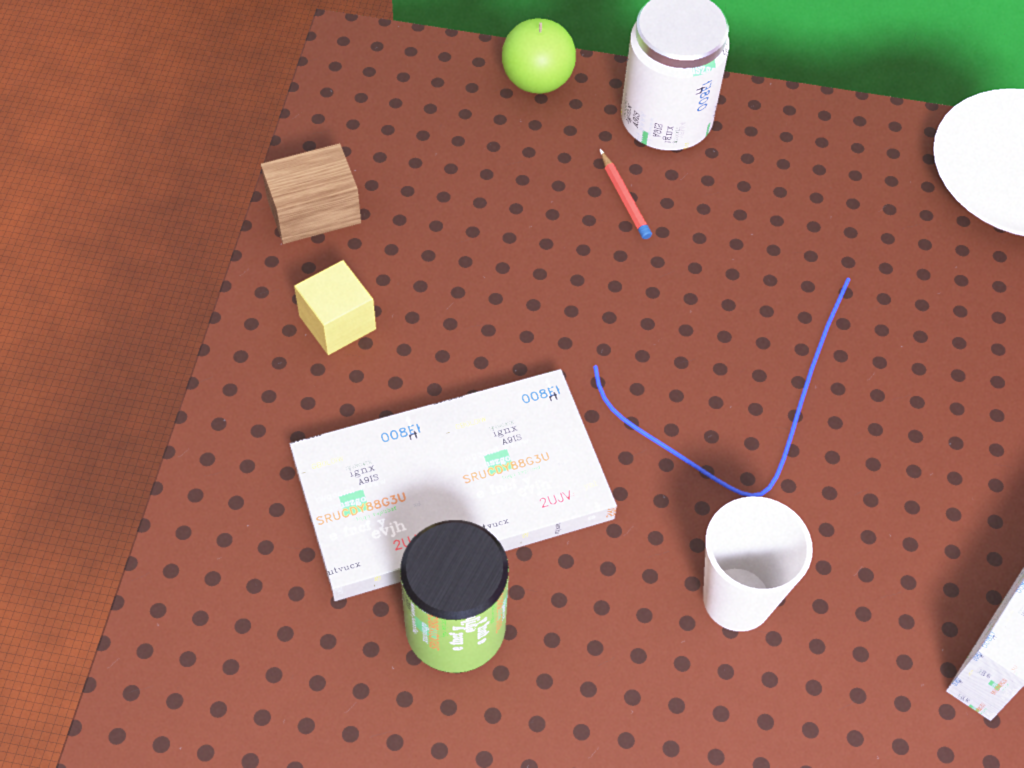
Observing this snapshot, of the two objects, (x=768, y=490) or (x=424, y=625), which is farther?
(x=768, y=490)

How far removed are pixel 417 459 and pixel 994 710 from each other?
1.512 ft

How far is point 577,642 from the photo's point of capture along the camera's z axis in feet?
3.647

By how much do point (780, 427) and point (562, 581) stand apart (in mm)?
224

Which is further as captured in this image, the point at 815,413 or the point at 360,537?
the point at 815,413

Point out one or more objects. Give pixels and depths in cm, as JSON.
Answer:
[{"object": "block", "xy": [311, 193], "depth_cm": 126.0}, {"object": "can", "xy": [454, 595], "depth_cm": 101.0}]

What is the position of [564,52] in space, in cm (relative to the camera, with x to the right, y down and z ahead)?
(4.7, -29.6, 134.3)

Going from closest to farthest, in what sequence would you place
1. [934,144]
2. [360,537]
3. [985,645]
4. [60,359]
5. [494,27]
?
1. [985,645]
2. [360,537]
3. [934,144]
4. [494,27]
5. [60,359]

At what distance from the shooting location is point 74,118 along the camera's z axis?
2567 millimetres

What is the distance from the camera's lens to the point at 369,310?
1.219m

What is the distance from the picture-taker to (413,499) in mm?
1141

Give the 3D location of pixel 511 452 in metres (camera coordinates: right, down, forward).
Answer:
(0.000, 0.053, 1.164)

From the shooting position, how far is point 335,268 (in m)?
1.223

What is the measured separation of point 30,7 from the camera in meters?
2.696

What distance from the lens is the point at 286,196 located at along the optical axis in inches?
49.52

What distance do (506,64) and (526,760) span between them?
0.626 m

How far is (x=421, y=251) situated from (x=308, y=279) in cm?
11.8

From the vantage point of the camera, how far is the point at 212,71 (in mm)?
2630
